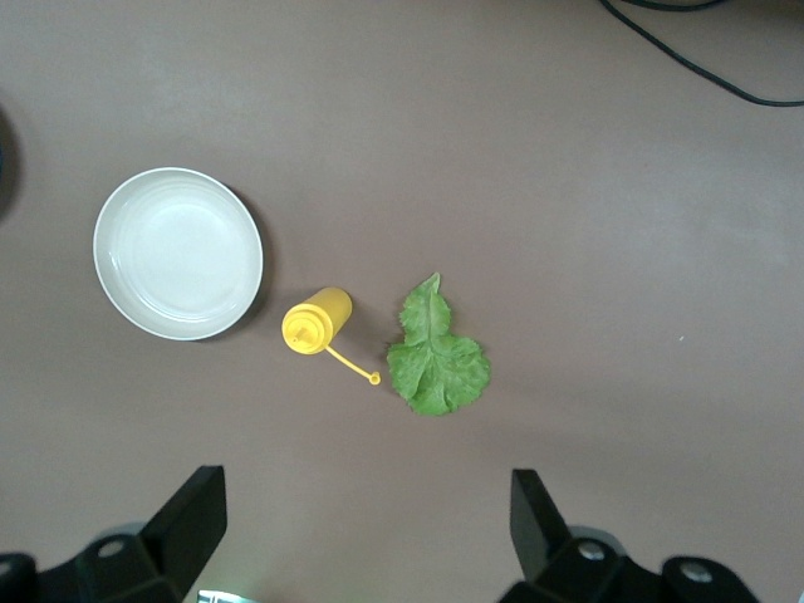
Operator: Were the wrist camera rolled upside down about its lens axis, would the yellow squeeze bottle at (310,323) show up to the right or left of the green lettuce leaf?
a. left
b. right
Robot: b. right
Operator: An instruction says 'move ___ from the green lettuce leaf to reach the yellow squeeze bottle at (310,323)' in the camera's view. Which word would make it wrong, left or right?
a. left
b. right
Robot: b. right
